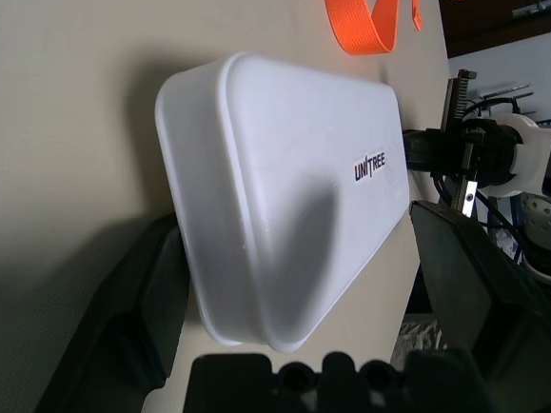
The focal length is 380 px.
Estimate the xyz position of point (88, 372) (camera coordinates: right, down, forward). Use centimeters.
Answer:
(-3.4, 3.0, 6.8)

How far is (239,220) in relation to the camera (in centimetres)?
9.8

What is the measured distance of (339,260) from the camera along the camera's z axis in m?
0.142

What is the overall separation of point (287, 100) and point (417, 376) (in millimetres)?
83

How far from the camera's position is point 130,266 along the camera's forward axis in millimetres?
90

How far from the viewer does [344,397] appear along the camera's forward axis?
0.060 m

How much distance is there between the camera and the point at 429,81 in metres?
0.524

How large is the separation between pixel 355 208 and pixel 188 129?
0.282 feet

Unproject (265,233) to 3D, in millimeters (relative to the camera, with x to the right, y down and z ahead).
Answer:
(-2, 7, 100)

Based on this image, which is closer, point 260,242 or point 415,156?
point 260,242

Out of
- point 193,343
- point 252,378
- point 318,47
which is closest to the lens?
point 252,378

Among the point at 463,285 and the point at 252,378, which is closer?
the point at 252,378

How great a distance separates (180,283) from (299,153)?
0.173 ft

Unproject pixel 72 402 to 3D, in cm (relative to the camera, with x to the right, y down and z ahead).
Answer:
(-3.4, 3.3, 6.3)

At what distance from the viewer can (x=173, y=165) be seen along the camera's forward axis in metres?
0.103

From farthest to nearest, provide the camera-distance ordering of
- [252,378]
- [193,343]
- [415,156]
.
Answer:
[415,156], [193,343], [252,378]

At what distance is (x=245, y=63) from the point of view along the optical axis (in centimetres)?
9.8

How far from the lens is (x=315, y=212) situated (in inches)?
4.95

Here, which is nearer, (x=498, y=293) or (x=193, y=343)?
(x=498, y=293)

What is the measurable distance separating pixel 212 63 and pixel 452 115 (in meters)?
0.294

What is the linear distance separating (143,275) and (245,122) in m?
0.045

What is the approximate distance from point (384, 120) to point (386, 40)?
120 mm

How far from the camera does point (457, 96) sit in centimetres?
33.4
